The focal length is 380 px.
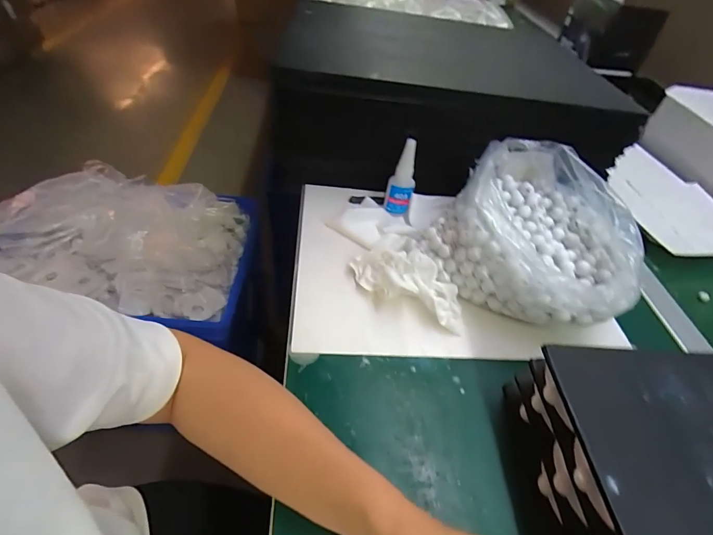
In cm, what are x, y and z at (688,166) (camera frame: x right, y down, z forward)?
(78.9, -23.9, 91.0)

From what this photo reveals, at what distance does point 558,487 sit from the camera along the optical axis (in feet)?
0.911

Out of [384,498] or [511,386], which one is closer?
[384,498]

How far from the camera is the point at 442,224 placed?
1.530 ft

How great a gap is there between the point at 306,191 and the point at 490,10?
0.932m

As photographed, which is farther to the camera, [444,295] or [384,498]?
[444,295]

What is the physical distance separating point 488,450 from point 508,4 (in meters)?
2.353

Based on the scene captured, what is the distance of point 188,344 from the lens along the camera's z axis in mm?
311

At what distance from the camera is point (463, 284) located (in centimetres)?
43.0

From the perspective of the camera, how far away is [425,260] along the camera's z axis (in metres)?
0.426

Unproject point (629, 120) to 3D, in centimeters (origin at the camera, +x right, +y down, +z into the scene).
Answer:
(35.9, -19.3, 50.4)

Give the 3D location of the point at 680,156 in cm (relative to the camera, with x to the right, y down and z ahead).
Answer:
(76.1, -25.9, 89.7)

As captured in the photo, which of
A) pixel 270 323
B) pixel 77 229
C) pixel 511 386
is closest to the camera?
pixel 511 386

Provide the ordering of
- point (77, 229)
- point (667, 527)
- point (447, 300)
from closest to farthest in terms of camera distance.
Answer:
point (667, 527) < point (447, 300) < point (77, 229)

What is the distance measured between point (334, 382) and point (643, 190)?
0.650 metres

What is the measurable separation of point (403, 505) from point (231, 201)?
85.1 cm

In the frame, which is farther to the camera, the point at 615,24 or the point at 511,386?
the point at 615,24

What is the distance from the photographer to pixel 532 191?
19.87 inches

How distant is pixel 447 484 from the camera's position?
30.3 cm

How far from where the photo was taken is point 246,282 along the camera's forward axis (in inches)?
38.95

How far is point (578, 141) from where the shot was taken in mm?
525

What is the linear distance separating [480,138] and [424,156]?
0.257 feet

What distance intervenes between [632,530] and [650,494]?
2.7cm
